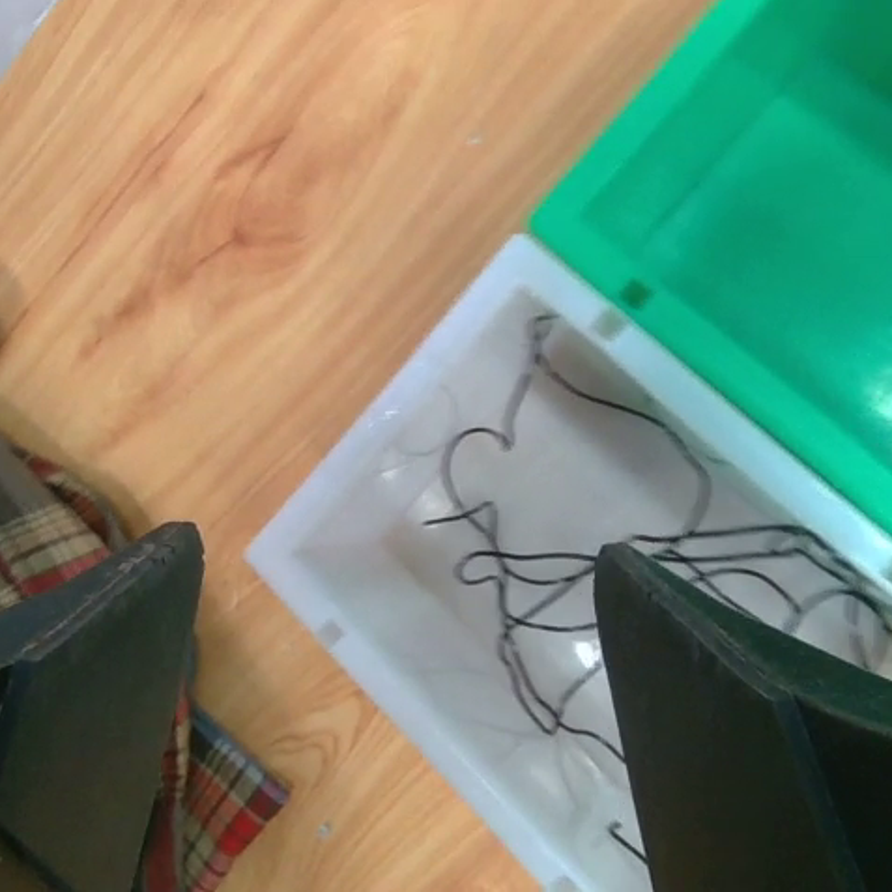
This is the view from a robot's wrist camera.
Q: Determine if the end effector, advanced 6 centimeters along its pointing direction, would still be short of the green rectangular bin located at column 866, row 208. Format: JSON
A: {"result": true}
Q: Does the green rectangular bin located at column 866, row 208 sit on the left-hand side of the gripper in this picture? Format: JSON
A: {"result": false}
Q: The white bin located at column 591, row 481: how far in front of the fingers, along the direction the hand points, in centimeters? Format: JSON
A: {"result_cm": 8.9}
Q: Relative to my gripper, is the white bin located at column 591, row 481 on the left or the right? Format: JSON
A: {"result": "right"}
